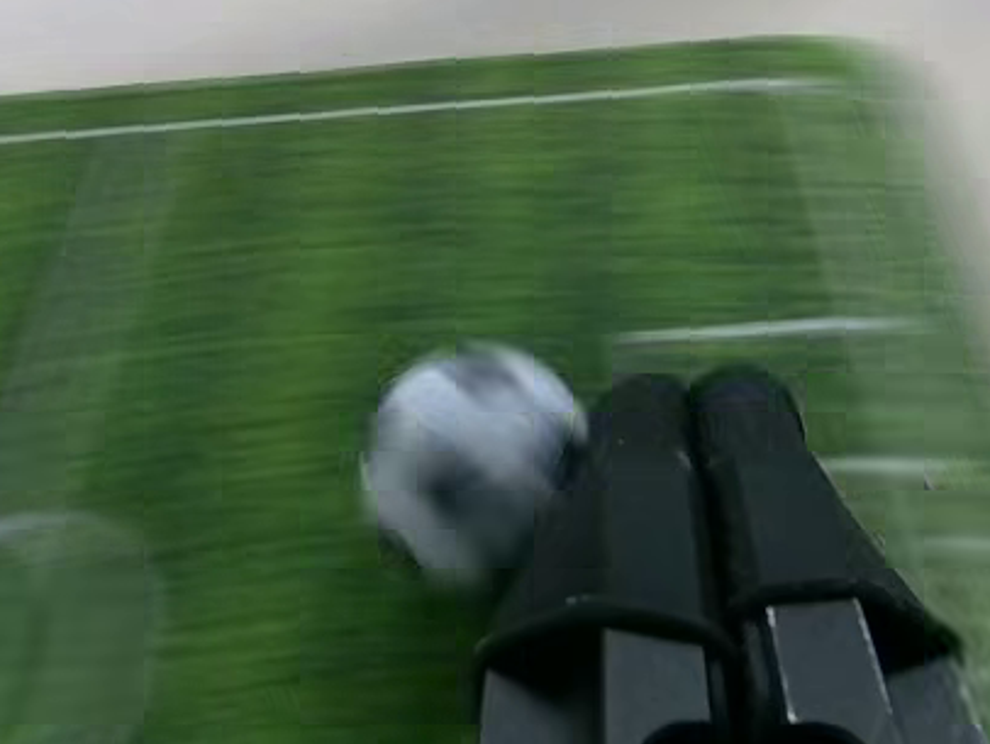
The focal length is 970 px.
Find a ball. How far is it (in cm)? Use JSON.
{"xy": [471, 457], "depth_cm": 9.6}
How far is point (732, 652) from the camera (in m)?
0.064
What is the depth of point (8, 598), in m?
0.113
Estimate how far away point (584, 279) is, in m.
0.135
